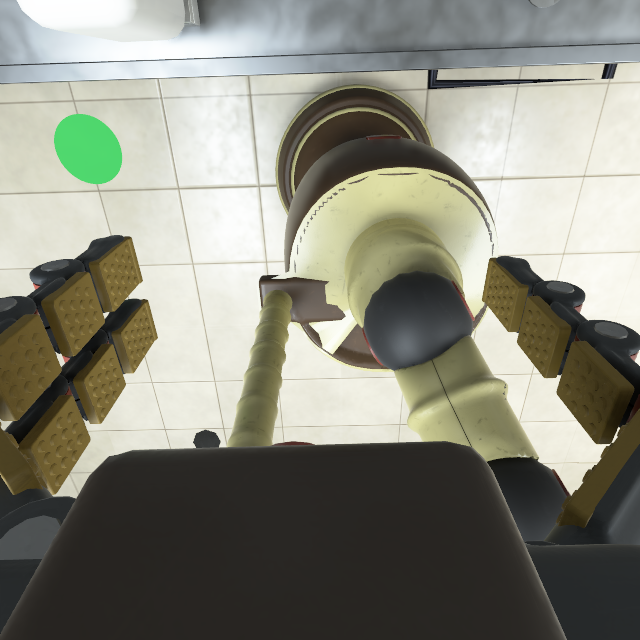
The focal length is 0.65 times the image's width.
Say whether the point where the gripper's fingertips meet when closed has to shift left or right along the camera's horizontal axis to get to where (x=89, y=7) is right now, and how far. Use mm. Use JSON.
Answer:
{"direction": "left", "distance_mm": 215}

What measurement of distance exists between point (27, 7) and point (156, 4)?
12.4 centimetres

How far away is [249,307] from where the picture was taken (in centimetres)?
184.5

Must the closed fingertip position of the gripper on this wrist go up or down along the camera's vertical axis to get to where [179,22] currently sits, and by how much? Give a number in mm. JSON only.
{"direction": "up", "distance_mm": 363}

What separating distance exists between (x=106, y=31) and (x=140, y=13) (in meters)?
0.05

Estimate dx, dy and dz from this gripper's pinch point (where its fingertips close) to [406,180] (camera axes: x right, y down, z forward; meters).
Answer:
(0.128, -0.188, 0.453)

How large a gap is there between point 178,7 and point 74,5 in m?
0.17

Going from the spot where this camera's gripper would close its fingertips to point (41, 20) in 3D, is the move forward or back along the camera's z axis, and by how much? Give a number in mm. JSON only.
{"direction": "forward", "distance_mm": 246}

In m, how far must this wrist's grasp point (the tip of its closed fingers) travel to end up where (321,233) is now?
0.51

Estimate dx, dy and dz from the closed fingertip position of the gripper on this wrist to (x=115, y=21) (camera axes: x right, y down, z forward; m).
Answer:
(-0.198, -0.278, 0.251)

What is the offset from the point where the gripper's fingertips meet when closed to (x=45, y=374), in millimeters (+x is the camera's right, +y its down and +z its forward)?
(-68, 28, -59)

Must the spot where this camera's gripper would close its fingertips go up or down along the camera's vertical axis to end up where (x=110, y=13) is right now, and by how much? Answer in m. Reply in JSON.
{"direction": "up", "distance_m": 0.279}

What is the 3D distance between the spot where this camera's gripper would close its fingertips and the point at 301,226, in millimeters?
506

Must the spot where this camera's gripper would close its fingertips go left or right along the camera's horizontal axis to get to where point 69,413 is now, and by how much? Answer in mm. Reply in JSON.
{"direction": "left", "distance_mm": 67}

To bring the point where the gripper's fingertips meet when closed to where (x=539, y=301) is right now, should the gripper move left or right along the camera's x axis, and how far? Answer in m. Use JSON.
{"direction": "right", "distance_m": 0.069}

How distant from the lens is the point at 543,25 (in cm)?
63.0

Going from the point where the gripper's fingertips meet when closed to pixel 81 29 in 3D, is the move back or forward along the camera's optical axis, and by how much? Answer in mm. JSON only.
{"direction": "forward", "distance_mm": 263}

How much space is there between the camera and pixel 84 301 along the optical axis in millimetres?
125

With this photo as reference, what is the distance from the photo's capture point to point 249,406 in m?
0.46

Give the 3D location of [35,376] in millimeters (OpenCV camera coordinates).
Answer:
(-70, 14, 105)
